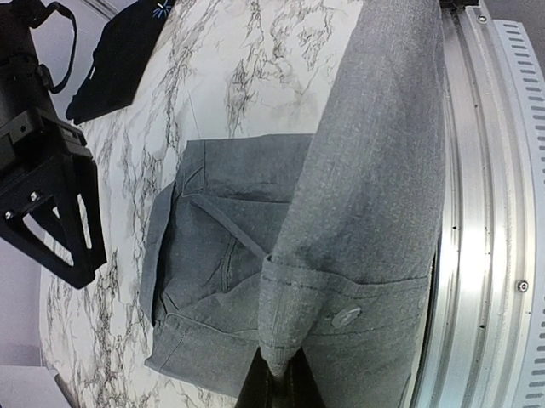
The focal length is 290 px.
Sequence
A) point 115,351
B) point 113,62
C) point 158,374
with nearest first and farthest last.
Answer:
point 158,374
point 115,351
point 113,62

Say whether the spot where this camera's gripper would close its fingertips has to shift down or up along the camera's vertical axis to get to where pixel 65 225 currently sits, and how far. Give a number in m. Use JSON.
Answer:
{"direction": "up", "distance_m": 0.044}

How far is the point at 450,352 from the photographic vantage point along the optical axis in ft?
0.592

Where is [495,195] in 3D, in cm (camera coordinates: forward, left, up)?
(18.8, -17.7, 1.2)

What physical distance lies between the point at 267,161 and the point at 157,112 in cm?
21.6

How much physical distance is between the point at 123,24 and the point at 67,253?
1.621 ft

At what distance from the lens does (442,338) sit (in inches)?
7.31

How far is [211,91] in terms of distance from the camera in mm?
339

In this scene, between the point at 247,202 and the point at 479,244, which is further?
the point at 247,202

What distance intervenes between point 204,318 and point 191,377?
0.078 m

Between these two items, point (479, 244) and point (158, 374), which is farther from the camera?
point (158, 374)

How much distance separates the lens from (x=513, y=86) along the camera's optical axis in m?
0.191

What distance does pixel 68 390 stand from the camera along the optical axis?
0.378 m

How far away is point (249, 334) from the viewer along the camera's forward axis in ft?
0.791

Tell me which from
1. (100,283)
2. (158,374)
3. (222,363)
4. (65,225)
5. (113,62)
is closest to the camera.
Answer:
(65,225)

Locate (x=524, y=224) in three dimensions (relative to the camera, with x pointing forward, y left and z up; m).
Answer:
(0.173, -0.199, -0.012)

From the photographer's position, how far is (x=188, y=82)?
36.5 cm

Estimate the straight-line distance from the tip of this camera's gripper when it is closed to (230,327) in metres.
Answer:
0.171

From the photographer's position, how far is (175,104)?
364 mm

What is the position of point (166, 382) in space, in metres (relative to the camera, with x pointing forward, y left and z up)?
(0.284, 0.133, -0.206)

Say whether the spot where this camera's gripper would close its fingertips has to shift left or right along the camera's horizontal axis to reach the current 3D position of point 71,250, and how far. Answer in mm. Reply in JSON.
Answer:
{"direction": "left", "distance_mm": 128}

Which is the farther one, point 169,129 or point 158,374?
point 169,129

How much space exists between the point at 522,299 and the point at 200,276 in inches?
11.51

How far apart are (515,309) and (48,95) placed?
0.374 metres

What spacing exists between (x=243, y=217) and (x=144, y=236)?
0.157 m

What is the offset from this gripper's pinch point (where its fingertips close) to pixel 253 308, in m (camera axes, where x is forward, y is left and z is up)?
(0.152, 0.023, -0.034)

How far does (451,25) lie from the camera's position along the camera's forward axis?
22.5 cm
